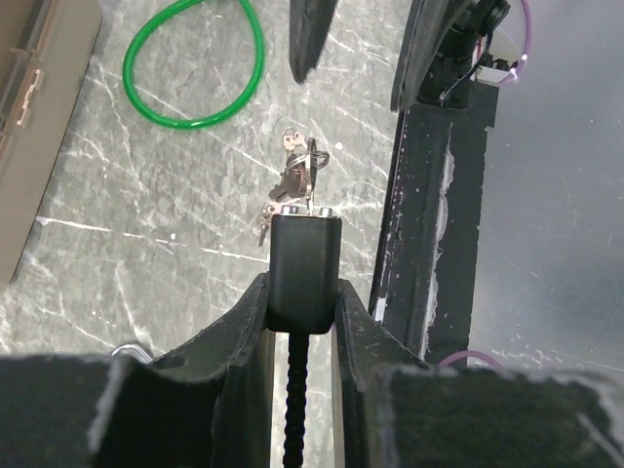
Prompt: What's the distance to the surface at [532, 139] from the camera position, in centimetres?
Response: 57.3 centimetres

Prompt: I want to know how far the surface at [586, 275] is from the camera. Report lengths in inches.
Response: 20.8 inches

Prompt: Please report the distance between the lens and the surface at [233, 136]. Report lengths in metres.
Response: 0.567 metres

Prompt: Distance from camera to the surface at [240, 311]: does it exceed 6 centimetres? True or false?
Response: true

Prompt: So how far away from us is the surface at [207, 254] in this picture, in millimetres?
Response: 527 millimetres

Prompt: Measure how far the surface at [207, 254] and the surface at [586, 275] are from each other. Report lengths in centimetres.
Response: 48.6 centimetres

